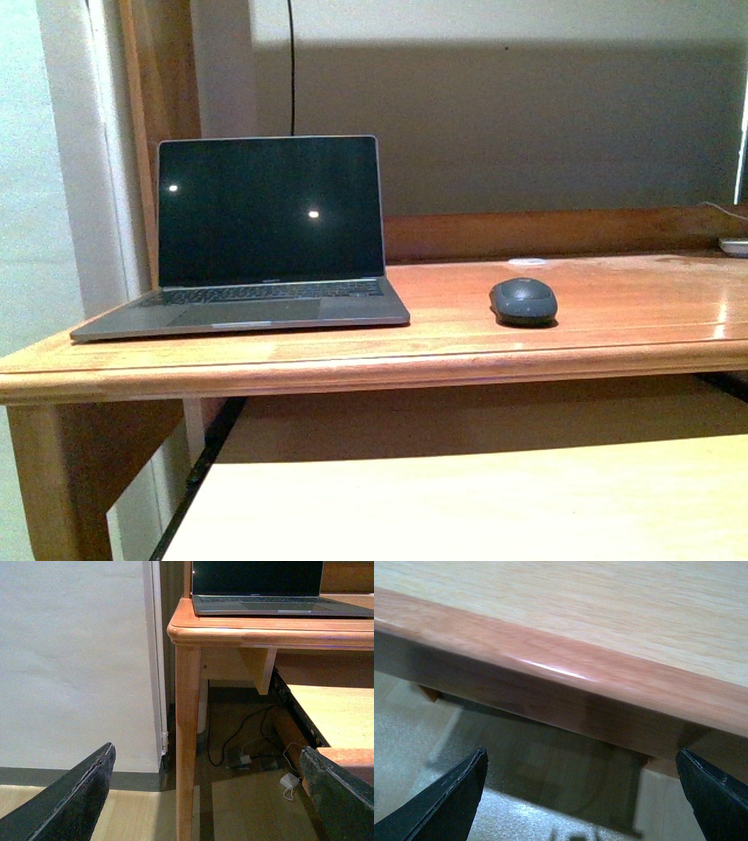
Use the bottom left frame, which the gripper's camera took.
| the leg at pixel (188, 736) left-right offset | left 0.2 inches |
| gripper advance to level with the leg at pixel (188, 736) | 10.5 inches |
